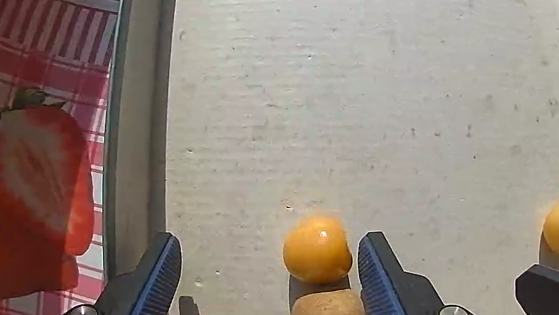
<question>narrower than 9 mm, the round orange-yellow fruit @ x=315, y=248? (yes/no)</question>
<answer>No</answer>
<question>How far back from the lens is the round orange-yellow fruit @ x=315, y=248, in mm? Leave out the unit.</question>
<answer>115</answer>
